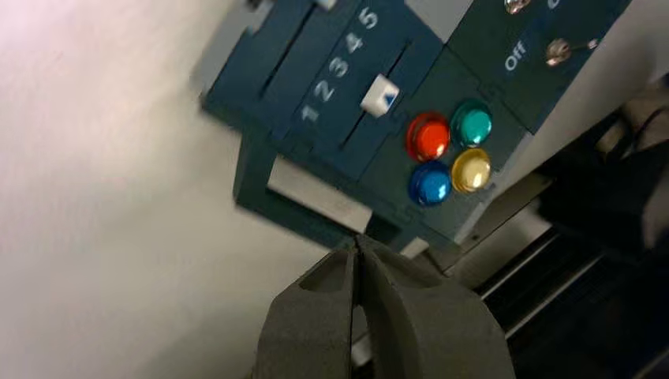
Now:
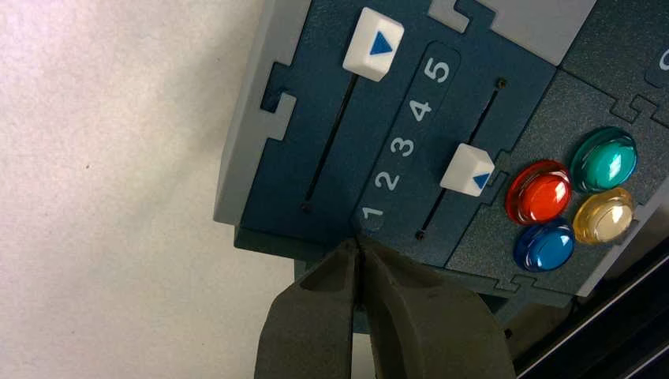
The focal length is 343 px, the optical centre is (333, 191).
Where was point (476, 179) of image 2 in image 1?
[385, 98]
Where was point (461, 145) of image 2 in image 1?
[379, 75]
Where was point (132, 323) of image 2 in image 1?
[51, 229]
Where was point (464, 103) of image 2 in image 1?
[384, 49]
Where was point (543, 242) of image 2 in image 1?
[430, 181]
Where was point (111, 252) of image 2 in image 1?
[55, 146]
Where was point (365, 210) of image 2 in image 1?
[306, 109]
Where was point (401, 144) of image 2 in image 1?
[339, 63]
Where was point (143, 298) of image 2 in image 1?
[72, 203]
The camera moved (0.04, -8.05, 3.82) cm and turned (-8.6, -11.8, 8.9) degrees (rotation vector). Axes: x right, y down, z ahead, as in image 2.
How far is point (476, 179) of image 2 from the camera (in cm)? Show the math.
In image 1: (385, 98)
Lens distortion: small
With the camera's turn undone = (385, 98) rotated by (8.6, 11.8, -8.9) degrees = (444, 20)
Disparity in y = 20 - 179 = -159 px
Pixels from centre = 20 - 191 = -171 px
Depth = (focal length * move down - pixels from centre * move ahead) / disparity = (343 * (-8.05) - (-171) * 3.82) / (-159) = (-2761.15 - (-653.22)) / (-159) = -2107.93 / (-159) = 13.3 cm
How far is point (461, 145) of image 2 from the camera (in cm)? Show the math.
In image 1: (379, 75)
Lens distortion: small
With the camera's turn undone = (379, 75) rotated by (8.6, 11.8, -8.9) degrees = (434, -6)
Disparity in y = -6 - 145 = -151 px
Pixels from centre = -6 - 191 = -197 px
Depth = (focal length * move down - pixels from centre * move ahead) / disparity = (343 * (-8.05) - (-197) * 3.82) / (-151) = (-2761.15 - (-752.54)) / (-151) = -2008.61 / (-151) = 13.3 cm
